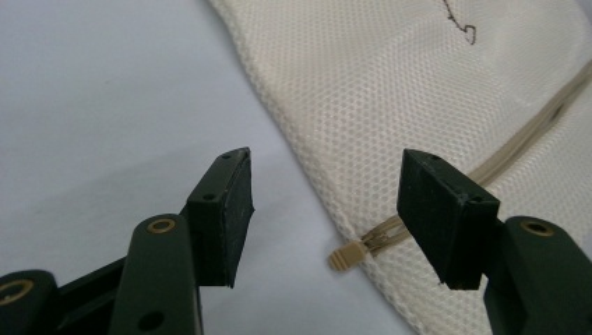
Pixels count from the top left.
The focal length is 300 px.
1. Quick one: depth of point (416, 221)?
Looks like 9 cm.
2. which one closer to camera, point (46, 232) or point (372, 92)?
Going with point (46, 232).
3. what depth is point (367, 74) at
20 cm from the camera.
